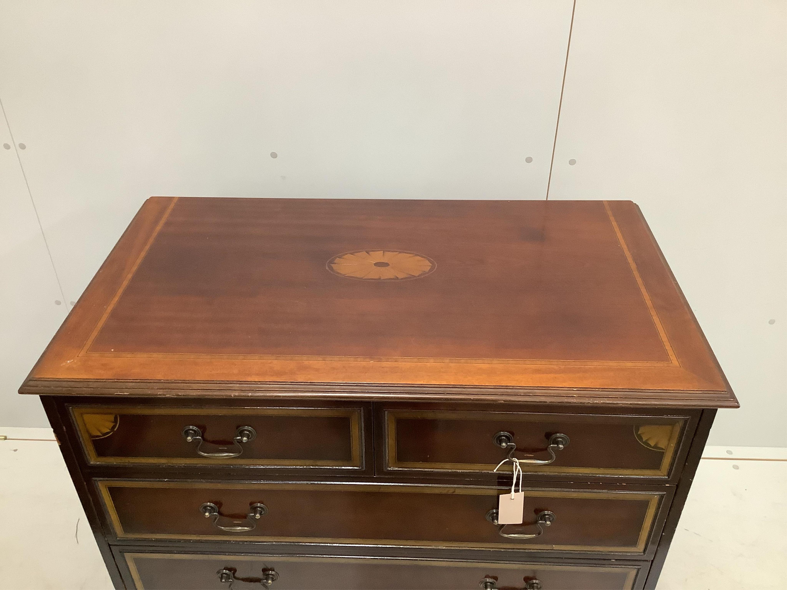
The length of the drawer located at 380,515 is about 70.9 centimetres.
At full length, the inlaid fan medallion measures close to 14.7 centimetres.
